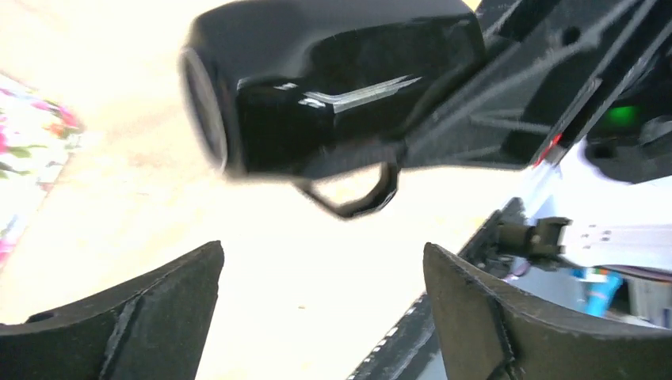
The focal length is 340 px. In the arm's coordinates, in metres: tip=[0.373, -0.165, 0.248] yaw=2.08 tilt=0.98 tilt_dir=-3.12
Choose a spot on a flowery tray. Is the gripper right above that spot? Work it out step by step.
Flowery tray: at (40, 131)
Where the gripper would land: (196, 212)
Error right in the picture ≈ -0.117 m
Error up in the picture ≈ 0.069 m
Picture right, in the arm's axes = (cos(yaw), sin(yaw)) = (cos(2.08), sin(2.08)) = (-0.487, 0.873)
Picture up, in the arm's axes = (-sin(yaw), cos(yaw)) = (-0.873, -0.487)
Move = error right × picture right + error up × picture up = -0.117 × (-0.487, 0.873) + 0.069 × (-0.873, -0.487) = (-0.003, -0.136) m
New position = tip + move = (0.373, -0.165) + (-0.003, -0.136) = (0.370, -0.301) m
Distance to move = √((-0.003)² + (-0.136)²) = 0.136 m
Lined up (within 0.02 m)? 0.136 ≥ 0.02, so no
